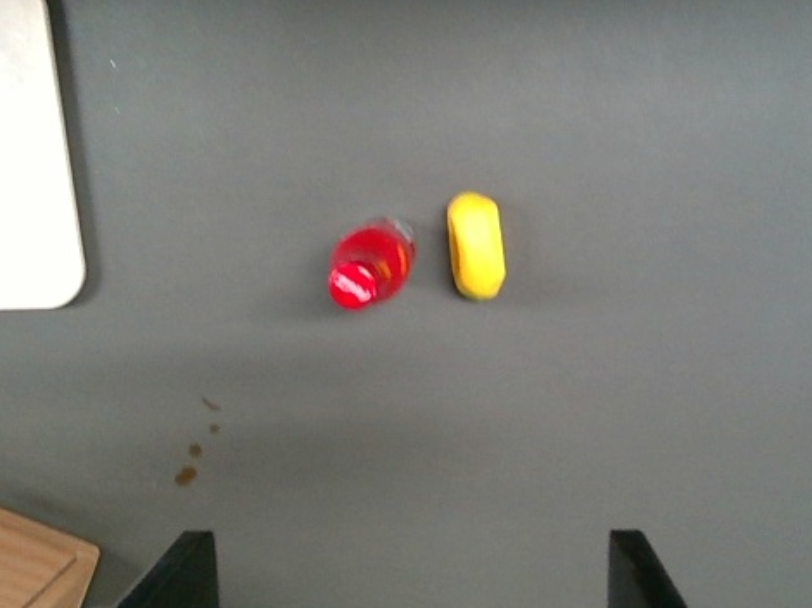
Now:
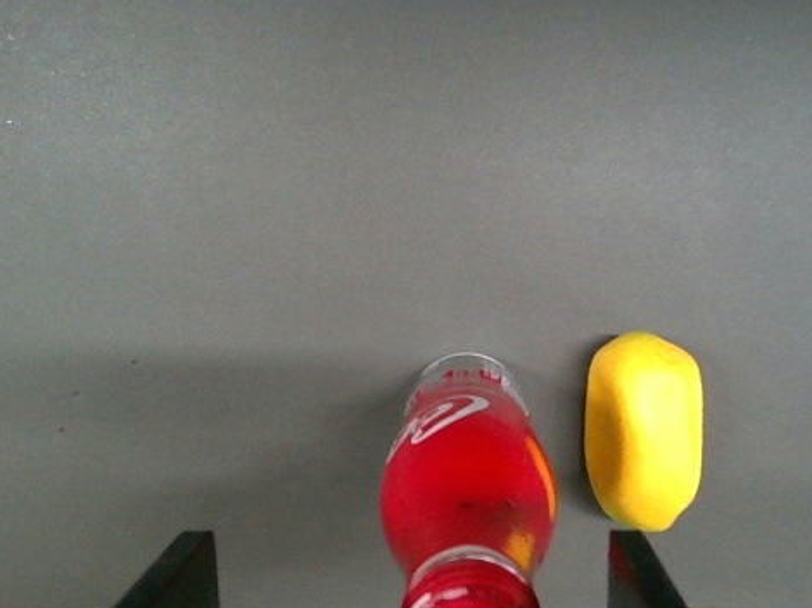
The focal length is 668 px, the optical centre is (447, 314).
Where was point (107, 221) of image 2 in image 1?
[178, 161]
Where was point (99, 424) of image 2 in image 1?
[186, 274]
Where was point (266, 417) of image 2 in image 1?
[277, 261]
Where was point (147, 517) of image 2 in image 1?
[218, 323]
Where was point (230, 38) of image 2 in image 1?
[233, 52]
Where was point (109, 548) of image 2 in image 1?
[199, 343]
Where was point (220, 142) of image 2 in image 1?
[234, 111]
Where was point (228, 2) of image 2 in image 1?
[230, 32]
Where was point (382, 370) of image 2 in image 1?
[337, 229]
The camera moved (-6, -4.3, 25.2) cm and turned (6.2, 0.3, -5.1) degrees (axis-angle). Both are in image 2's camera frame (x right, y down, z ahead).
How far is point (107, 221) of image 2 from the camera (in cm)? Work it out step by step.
Same point in image 1: (178, 161)
Lens distortion: small
With the camera's turn undone = (178, 161) rotated by (-6.2, -0.3, 5.1) degrees = (191, 212)
Shift in x = 191 − 107 = 84 px
Pixels from centre = 191 − 447 = -256 px
Depth = (focal length × move right − pixels from centre × move ahead) / shift = (668 × (-6) − (-256) × 25.2) / 84 = (-4008 − (-6451.2)) / 84 = 2443.2 / 84 = 29.1 cm
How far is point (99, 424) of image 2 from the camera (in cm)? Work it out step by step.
Same point in image 1: (186, 274)
Lens distortion: small
With the camera's turn undone = (186, 274) rotated by (-6.2, -0.3, 5.1) degrees = (184, 323)
Shift in y = 323 − 424 = -101 px
Pixels from centre = 323 − 314 = 9 px
Depth = (focal length × move down − pixels from centre × move ahead) / shift = (668 × (-4.3) − 9 × 25.2) / (-101) = (-2872.4 − 226.8) / (-101) = -3099.2 / (-101) = 30.7 cm
